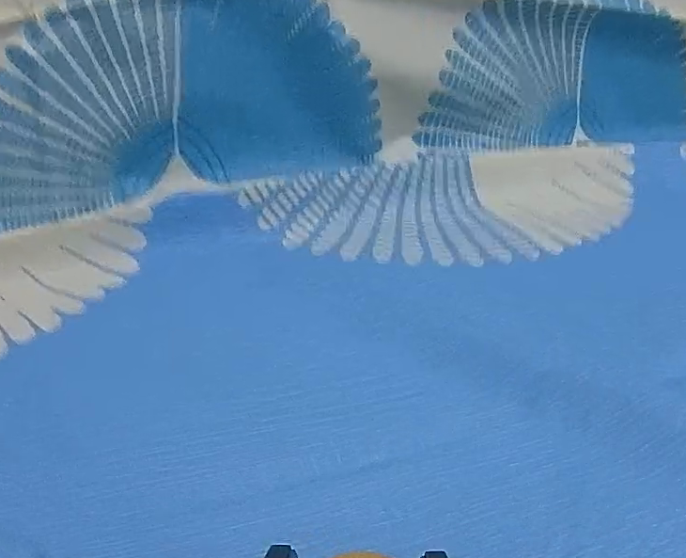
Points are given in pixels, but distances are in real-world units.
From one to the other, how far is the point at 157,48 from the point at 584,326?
28.5cm

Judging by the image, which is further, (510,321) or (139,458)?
(510,321)

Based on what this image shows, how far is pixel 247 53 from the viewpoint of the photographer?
41.1 cm

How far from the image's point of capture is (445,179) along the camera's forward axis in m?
0.414

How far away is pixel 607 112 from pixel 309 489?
1.407ft

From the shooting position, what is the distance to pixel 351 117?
0.441 metres

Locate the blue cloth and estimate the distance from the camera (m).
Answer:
[460,428], 0.225 m

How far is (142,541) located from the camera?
0.186 meters

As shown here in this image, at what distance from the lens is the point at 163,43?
39.4 centimetres

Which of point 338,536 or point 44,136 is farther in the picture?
point 44,136

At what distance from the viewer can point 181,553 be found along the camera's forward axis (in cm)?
18.1

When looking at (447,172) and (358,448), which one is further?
(447,172)

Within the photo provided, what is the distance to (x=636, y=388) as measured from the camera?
0.241 metres

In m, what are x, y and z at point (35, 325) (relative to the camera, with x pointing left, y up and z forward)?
(0.138, -0.017, 0.296)

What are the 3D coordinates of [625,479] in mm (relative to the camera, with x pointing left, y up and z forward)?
(-88, -60, 199)

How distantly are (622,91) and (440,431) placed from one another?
40.3 centimetres

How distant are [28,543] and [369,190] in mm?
279

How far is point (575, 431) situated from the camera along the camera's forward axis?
0.221 meters
